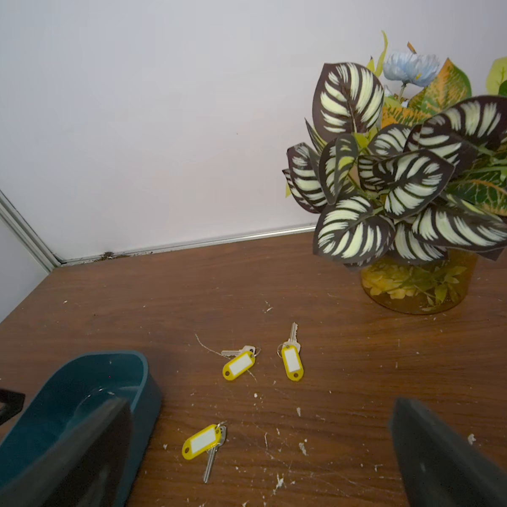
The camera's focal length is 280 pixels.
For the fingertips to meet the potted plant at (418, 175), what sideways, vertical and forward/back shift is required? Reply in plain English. 111 mm to the right, 46 mm up and 140 mm forward to get there.
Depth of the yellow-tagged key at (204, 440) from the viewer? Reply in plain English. Looks like 336 mm.
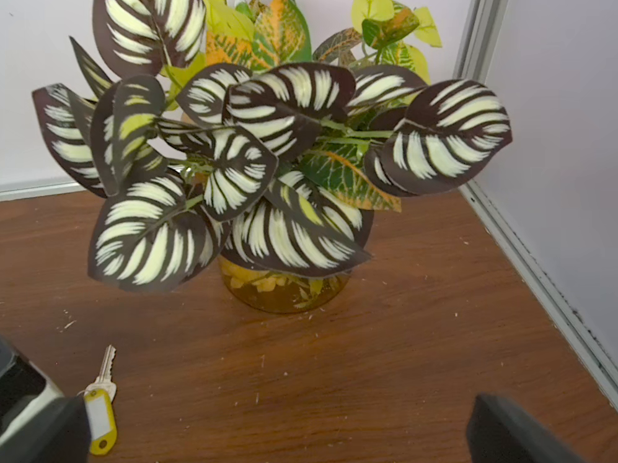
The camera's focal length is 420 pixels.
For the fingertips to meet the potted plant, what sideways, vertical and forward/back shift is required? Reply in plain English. 14 mm to the left, 14 mm up and 108 mm forward to get there.
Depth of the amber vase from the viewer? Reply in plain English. Looks like 391 mm.
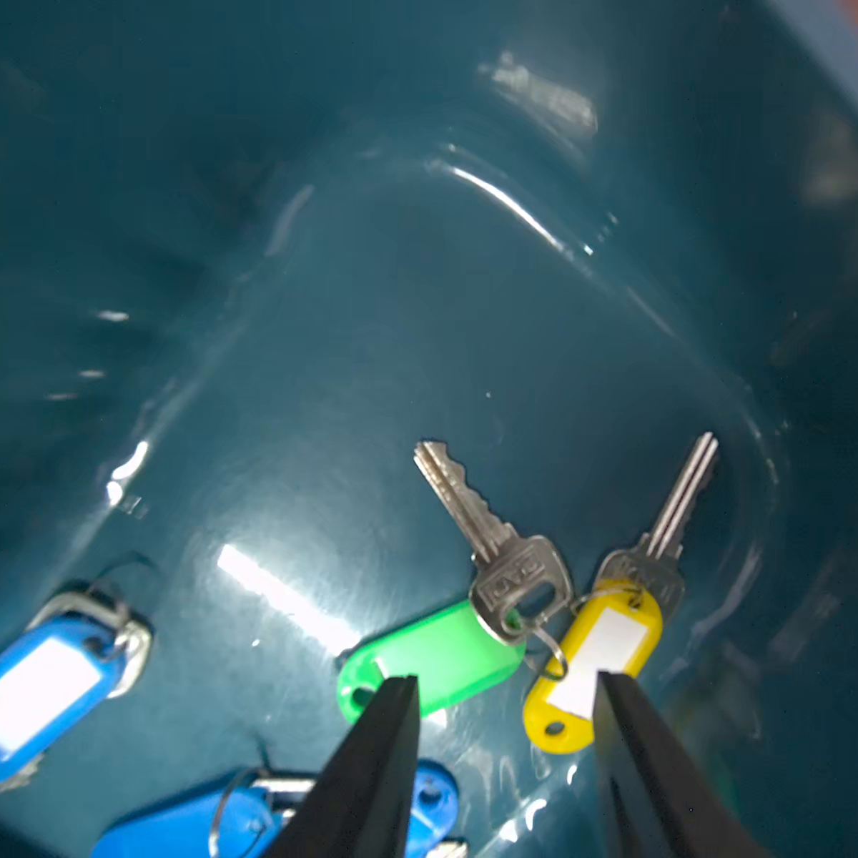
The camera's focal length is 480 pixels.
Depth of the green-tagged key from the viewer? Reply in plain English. Looks like 125 mm.
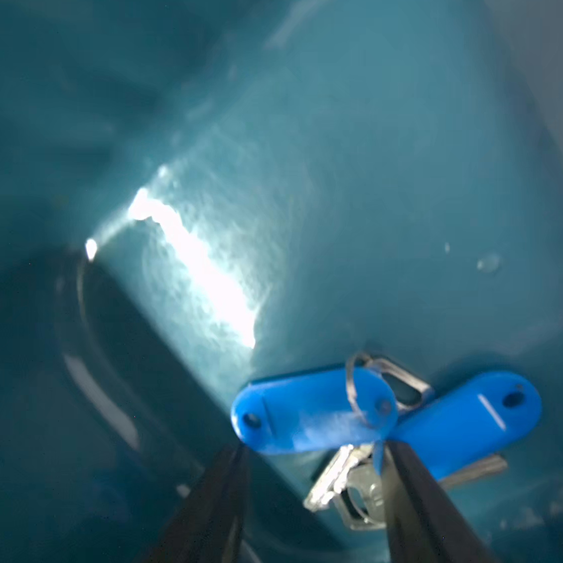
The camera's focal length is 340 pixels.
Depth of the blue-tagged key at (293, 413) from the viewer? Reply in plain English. Looks like 95 mm.
